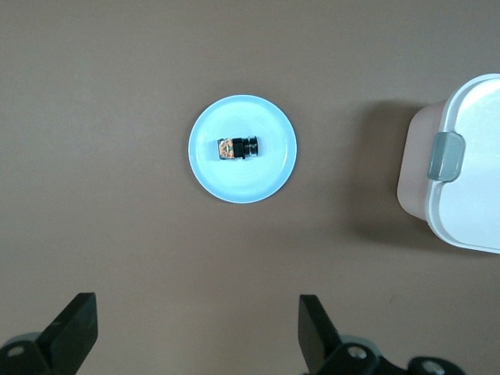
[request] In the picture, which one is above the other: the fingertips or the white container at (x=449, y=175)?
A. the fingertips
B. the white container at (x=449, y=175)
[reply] B.
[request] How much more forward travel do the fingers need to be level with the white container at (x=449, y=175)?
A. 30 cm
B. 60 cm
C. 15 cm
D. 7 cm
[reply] A.
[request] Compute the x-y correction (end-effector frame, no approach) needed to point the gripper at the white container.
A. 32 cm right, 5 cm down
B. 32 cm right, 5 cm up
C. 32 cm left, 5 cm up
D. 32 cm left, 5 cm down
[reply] B.
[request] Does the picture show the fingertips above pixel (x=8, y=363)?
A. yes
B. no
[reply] A.
